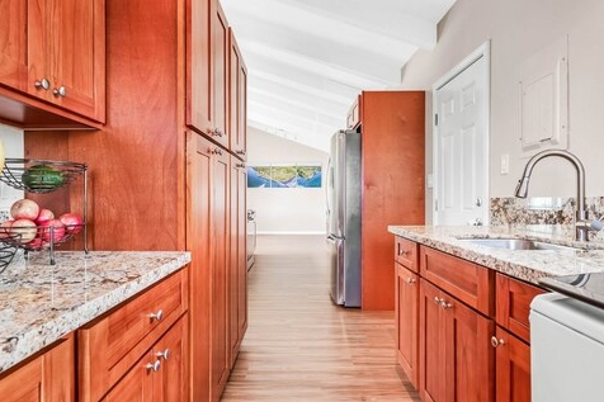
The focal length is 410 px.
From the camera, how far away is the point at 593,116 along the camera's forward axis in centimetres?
164

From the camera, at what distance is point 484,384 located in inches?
48.2

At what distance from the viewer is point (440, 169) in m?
3.32

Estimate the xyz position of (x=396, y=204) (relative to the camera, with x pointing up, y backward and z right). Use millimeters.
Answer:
(-36, -3667, 843)

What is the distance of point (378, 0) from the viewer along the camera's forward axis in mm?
3233

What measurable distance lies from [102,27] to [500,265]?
1423 mm

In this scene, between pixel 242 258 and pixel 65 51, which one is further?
pixel 242 258

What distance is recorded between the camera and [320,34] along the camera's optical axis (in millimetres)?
4271

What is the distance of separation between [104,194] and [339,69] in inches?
157

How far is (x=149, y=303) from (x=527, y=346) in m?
0.95

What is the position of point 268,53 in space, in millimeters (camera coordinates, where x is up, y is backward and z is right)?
(1987, -5473, -461)

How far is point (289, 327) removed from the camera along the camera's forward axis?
124 inches

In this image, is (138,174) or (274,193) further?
(274,193)

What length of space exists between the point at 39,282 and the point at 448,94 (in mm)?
3060

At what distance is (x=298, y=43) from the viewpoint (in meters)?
4.69

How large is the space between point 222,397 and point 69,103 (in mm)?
1583

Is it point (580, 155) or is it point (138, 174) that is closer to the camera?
point (138, 174)

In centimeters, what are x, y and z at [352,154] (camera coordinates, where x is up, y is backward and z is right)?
(44, -387, 47)

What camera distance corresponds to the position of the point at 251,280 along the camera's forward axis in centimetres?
486

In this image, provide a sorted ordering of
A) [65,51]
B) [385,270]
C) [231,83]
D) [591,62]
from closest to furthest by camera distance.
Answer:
[65,51] → [591,62] → [231,83] → [385,270]

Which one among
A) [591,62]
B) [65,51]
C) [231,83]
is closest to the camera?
[65,51]

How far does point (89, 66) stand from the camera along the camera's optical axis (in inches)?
49.2

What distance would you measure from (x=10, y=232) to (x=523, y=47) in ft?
7.86
